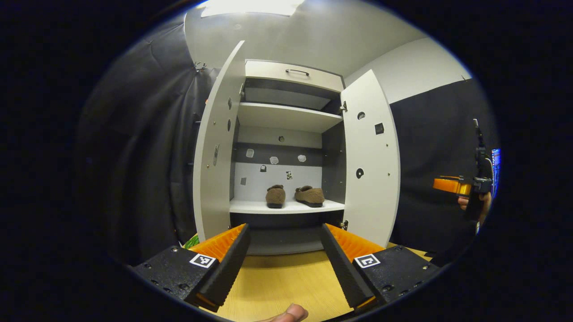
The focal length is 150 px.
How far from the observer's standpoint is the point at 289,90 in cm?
62.7

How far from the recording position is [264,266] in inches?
17.54

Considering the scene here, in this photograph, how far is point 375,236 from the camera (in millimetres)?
328

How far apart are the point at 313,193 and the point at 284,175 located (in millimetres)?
254

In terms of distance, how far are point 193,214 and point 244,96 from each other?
2.775ft

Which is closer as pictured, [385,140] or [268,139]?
[385,140]

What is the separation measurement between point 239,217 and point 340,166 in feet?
1.909

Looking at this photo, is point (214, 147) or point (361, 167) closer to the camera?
point (214, 147)

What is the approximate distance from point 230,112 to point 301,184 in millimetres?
570

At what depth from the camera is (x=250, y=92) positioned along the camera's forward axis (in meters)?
0.652

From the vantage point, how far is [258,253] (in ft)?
1.498

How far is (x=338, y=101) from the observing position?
0.631m

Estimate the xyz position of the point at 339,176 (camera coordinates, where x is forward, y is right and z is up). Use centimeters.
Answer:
(62.5, 24.1, -7.5)

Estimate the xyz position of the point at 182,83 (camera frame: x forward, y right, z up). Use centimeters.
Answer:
(61.6, -69.9, 60.4)

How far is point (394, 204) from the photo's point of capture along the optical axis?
0.957 feet

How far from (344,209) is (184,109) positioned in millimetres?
1123

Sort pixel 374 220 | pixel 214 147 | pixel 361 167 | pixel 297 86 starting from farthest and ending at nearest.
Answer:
pixel 297 86
pixel 361 167
pixel 374 220
pixel 214 147

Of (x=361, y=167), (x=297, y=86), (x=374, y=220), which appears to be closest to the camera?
(x=374, y=220)

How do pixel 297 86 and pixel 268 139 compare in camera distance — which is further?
pixel 268 139

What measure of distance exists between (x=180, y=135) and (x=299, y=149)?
2.439 feet

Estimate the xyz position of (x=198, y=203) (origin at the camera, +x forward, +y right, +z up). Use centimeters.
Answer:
(19.9, -14.9, -7.8)

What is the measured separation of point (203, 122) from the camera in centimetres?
21.5

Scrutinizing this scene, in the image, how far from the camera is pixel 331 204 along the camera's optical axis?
587mm
